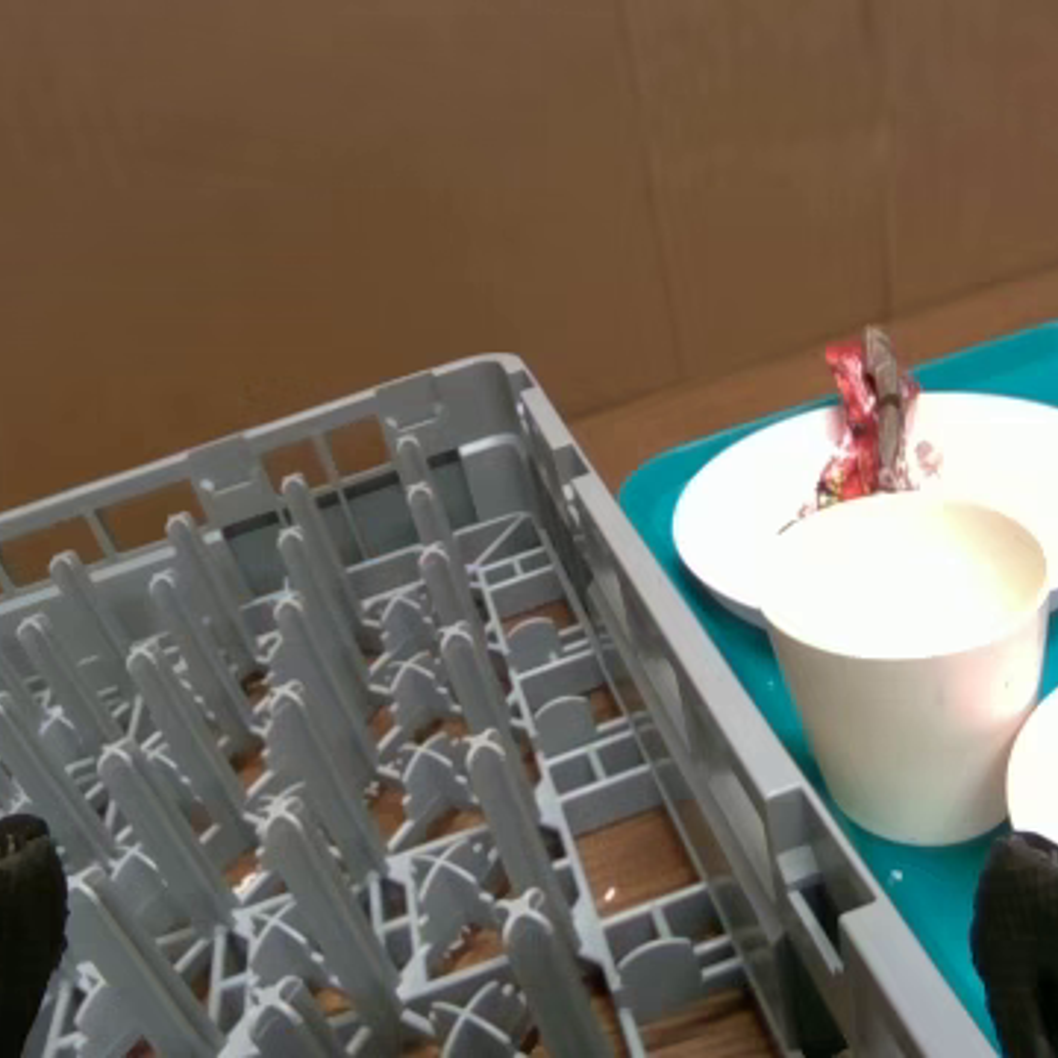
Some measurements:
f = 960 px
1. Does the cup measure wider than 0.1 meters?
no
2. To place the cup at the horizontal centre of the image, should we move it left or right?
left
